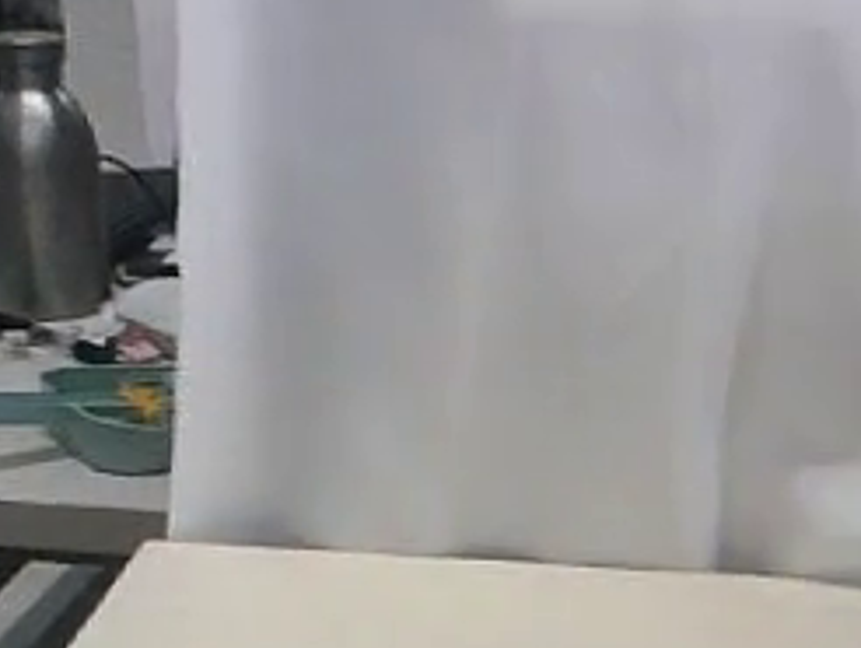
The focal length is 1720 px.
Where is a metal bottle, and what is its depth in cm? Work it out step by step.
Location: (33, 131)
Edges: (23, 34), (55, 316)
Size in the image = sqrt((55 - 23)**2 + (316 - 34)**2) = 284 px
Physical size ~ 15.3 cm
Depth = focal length * physical size / size in the image = 1720 * 15.3 / 284 = 92.7 cm
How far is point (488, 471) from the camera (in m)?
0.700
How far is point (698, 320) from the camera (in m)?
0.669
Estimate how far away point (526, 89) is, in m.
0.640
